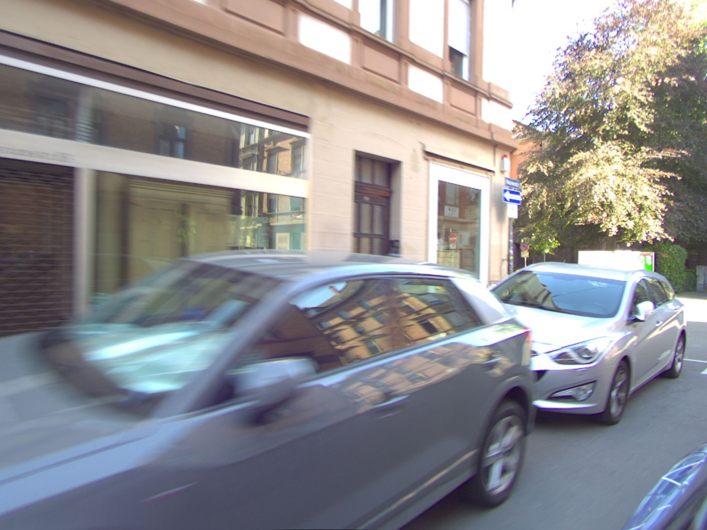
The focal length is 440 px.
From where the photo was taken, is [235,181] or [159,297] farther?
[235,181]

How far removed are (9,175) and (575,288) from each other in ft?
24.8

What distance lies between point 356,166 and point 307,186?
1.44 metres

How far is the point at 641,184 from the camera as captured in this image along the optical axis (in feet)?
68.0

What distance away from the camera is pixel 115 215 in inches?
197

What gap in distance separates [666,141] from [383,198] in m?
21.3

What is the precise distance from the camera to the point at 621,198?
20.9m

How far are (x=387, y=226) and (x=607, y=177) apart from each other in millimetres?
17561

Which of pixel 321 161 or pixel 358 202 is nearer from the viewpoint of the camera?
pixel 321 161

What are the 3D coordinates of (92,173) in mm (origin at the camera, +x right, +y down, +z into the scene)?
(-2758, -929, 4434)

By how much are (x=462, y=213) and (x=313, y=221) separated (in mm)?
4833

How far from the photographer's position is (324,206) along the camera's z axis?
666 cm

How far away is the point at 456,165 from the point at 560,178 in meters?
18.5

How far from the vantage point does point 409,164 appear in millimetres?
7986

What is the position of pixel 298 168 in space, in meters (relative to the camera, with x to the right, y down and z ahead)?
(-0.86, -1.42, 6.65)

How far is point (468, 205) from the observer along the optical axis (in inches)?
399

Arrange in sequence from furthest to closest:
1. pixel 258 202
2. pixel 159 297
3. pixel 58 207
pixel 258 202 > pixel 58 207 > pixel 159 297

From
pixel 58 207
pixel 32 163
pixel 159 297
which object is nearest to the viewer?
pixel 159 297

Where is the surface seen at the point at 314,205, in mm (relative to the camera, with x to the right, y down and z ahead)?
(-592, -857, 6494)

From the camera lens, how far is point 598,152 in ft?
73.1

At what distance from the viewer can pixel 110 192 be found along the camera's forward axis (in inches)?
193

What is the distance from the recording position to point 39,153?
4.09m

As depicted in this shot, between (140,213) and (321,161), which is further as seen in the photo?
(321,161)
